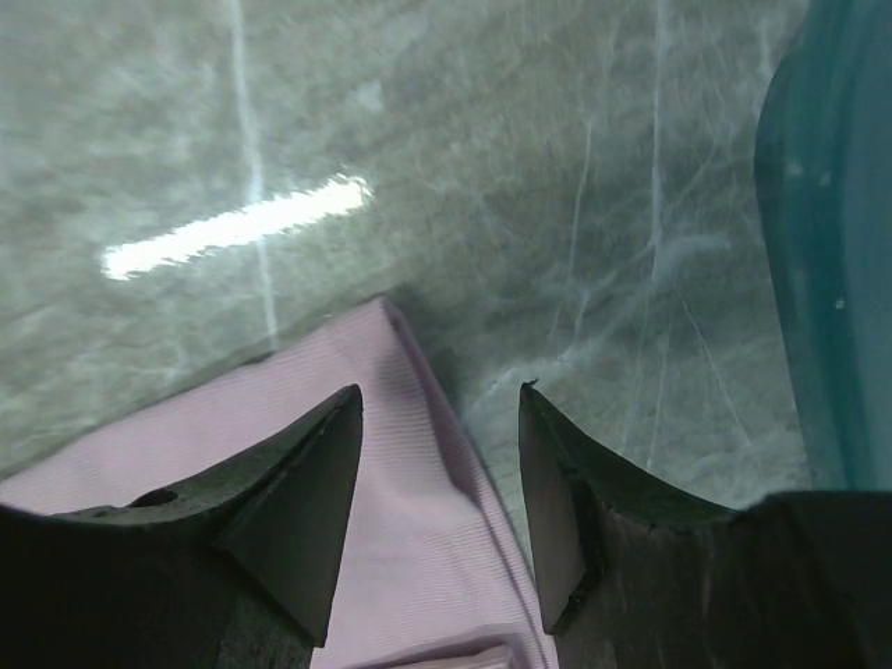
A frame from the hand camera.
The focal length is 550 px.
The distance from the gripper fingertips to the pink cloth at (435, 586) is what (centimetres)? Close to 9.5 cm.
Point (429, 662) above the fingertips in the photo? No.
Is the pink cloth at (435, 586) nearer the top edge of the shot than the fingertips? No.
